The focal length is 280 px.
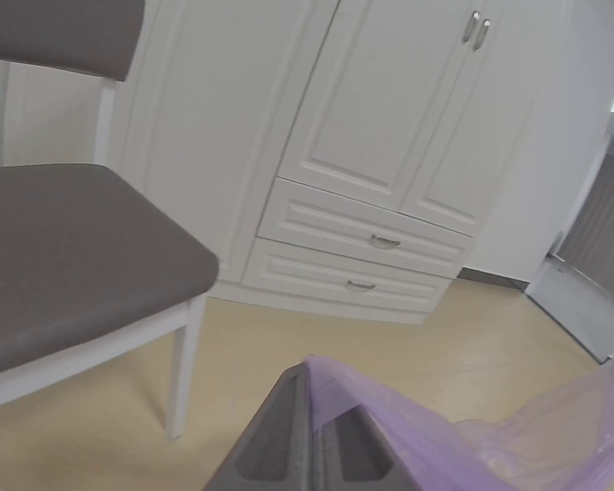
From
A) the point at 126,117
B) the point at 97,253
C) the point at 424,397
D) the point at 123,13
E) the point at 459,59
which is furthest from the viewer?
the point at 424,397

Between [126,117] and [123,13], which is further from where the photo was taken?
[126,117]

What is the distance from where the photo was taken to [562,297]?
2.476 metres

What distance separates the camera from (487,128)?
30.34 inches

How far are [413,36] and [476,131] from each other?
362 mm

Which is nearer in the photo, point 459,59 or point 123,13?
point 123,13

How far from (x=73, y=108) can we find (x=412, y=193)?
0.979 metres

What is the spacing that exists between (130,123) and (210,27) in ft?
0.986

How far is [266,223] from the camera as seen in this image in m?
0.797

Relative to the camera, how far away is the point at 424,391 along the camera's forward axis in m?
0.829

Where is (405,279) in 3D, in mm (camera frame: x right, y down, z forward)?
(363, 126, 1010)

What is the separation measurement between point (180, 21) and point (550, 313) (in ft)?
9.652

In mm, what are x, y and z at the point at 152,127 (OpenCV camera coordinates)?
(-382, -286, 611)

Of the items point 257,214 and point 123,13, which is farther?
point 257,214

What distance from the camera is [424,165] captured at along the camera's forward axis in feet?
2.619

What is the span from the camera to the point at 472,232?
96.5 centimetres

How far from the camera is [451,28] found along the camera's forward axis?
23.61 inches

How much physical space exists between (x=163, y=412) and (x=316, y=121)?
2.524ft

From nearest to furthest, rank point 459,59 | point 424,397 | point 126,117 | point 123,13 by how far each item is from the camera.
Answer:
point 123,13 → point 126,117 → point 459,59 → point 424,397

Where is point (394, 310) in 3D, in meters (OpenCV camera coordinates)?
(0.348, 0.260, 1.090)

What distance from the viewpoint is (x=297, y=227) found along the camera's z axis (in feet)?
2.694

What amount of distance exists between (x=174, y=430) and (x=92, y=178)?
18.79 inches

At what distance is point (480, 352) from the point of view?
112.2cm
